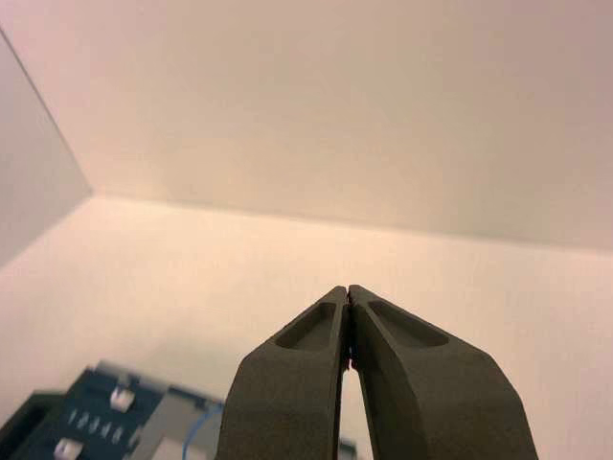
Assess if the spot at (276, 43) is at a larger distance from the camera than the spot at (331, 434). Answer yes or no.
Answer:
Yes.
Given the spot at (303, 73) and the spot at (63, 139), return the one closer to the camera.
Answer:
The spot at (303, 73).
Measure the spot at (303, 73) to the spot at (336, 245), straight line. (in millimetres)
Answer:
About 268mm.
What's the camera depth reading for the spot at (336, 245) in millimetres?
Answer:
About 663mm.
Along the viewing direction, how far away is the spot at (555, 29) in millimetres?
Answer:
About 414mm.
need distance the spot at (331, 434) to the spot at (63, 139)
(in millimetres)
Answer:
About 946mm.
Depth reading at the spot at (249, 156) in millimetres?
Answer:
About 685mm.
